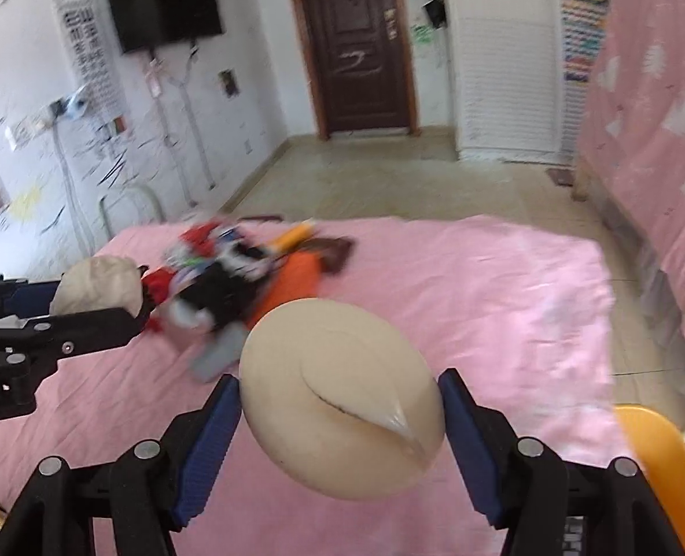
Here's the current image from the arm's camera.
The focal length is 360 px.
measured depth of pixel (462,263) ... 11.2 in
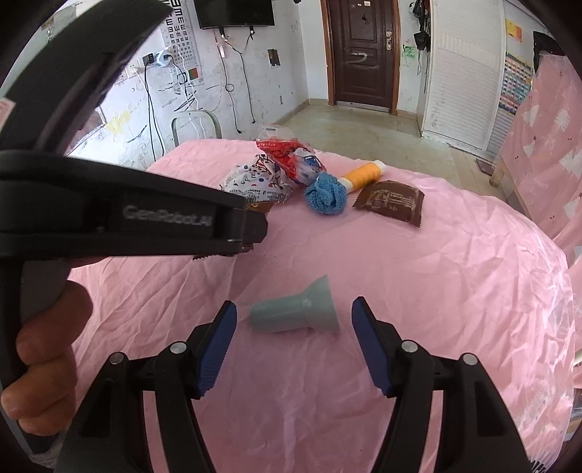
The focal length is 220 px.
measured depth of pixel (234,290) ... 5.9 in
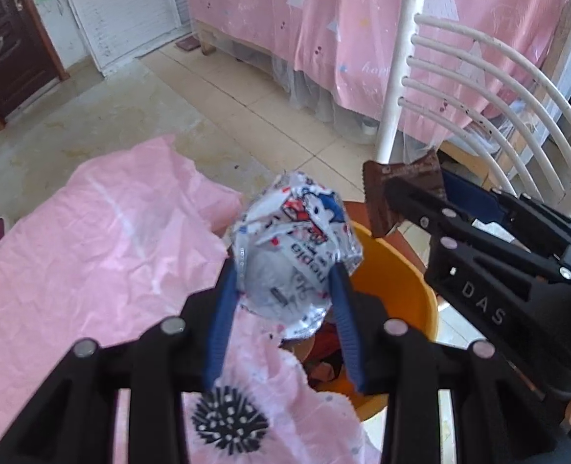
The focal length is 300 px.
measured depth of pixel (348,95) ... 42.8 in
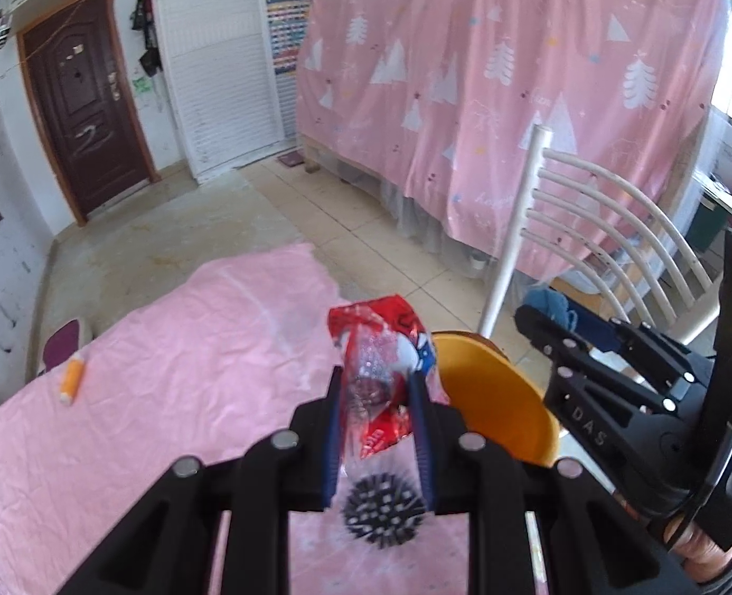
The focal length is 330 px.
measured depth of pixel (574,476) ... 2.3 in
